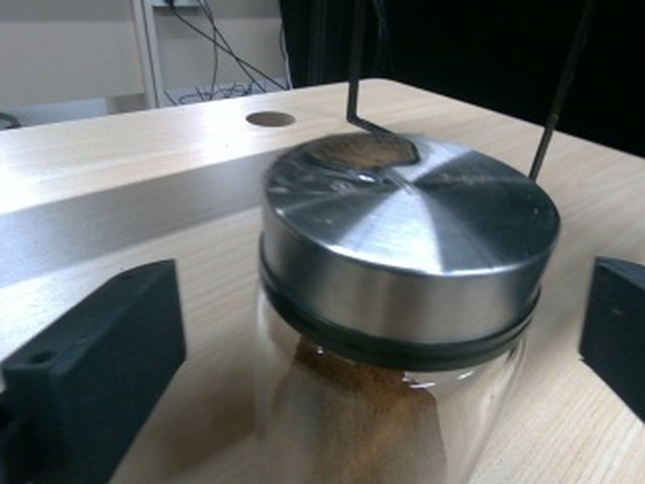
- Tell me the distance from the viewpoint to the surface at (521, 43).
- 106.8 cm.
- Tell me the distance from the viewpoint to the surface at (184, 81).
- 165.7 cm.
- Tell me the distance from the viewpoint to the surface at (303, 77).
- 163.8 cm.
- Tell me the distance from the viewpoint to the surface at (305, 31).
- 155.5 cm.
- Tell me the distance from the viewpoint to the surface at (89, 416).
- 6.4 cm.
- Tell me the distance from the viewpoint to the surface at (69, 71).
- 140.8 cm.
